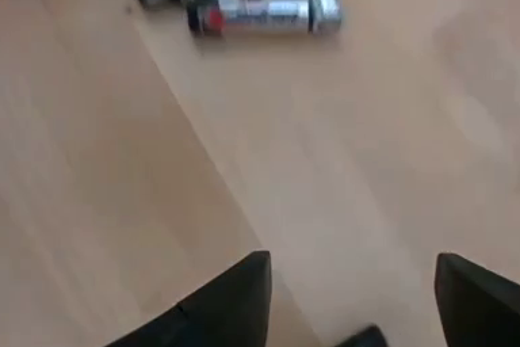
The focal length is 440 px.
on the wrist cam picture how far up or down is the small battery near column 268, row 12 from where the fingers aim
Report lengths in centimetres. Target offset 6.1 centimeters up.
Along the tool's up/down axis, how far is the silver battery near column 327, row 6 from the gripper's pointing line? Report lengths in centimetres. 6.3 centimeters up in the wrist view.
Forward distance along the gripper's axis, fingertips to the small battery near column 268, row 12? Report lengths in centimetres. Still 9.0 centimeters.
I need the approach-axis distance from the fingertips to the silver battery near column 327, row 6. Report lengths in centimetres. Still 9.1 centimeters.
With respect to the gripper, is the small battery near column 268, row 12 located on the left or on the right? Confirmed: left.
